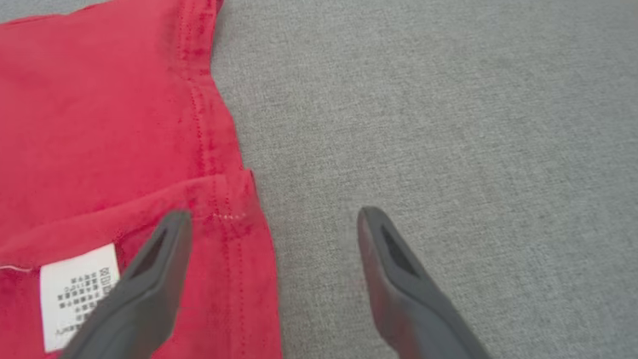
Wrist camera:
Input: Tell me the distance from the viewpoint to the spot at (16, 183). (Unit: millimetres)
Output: It's about 181 mm away.
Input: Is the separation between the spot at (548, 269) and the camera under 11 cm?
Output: no
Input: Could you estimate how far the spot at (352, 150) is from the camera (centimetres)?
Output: I'd say 19.5 cm.
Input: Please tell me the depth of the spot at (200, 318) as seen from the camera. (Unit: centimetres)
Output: That's 14.6 cm.
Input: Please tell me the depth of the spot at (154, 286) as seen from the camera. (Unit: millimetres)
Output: Approximately 82 mm.
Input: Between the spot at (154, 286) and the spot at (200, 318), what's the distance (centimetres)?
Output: They're about 7.1 cm apart.
